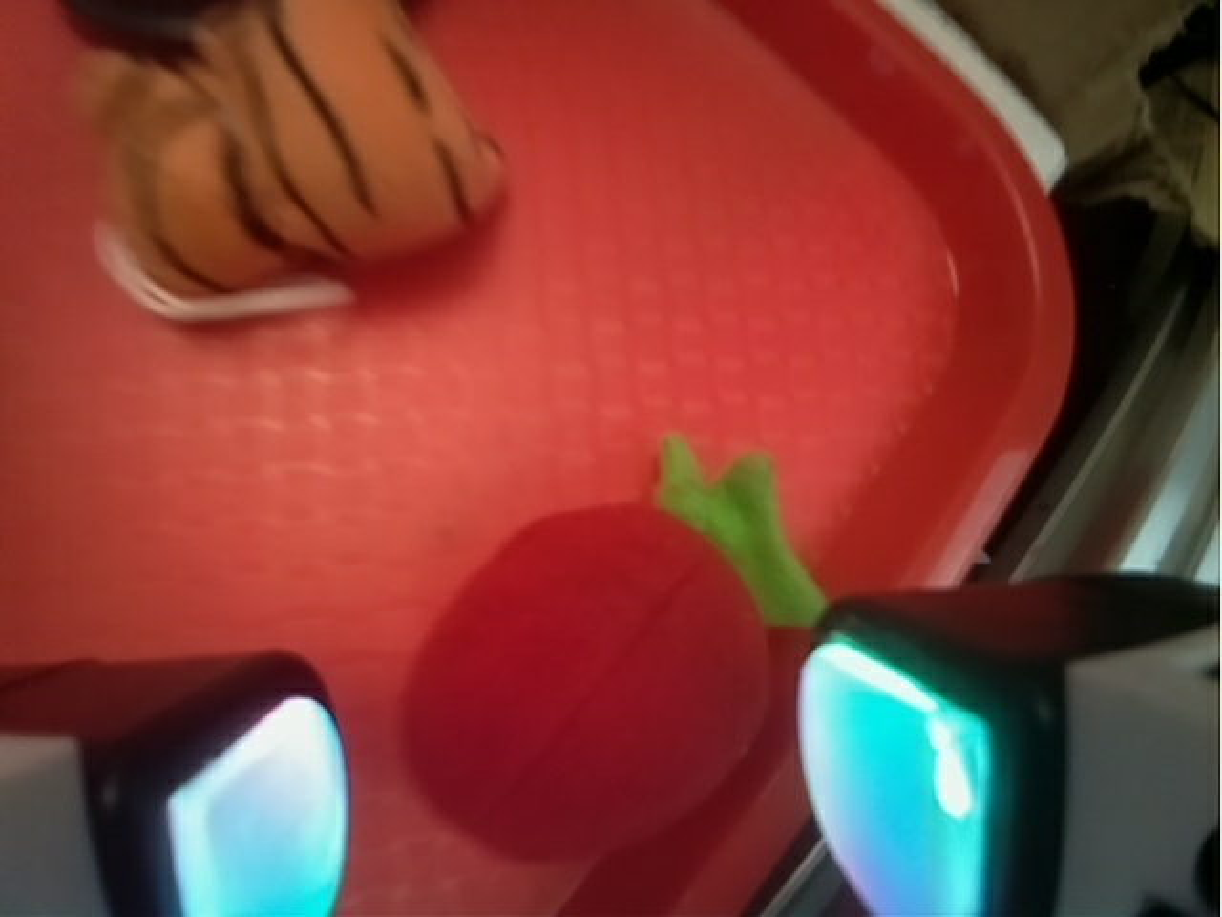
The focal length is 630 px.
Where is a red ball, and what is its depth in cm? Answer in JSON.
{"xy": [590, 669], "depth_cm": 7.4}
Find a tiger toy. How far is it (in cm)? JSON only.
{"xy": [287, 142], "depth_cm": 8.1}
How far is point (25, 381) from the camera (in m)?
0.101
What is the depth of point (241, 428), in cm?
10.8
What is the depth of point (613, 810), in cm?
7.4
